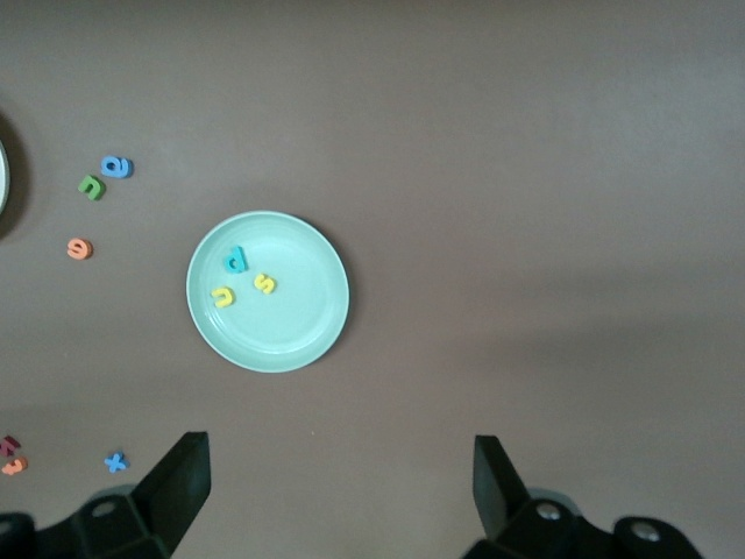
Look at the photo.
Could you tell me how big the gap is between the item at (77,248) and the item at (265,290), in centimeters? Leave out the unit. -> 13
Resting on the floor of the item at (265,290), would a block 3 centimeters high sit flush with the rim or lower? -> Nope.
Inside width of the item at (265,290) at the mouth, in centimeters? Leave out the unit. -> 19
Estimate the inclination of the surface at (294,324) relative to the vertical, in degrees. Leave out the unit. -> 88
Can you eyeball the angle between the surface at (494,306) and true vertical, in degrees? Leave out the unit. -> 90
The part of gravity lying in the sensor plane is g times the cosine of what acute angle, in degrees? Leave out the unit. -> 80
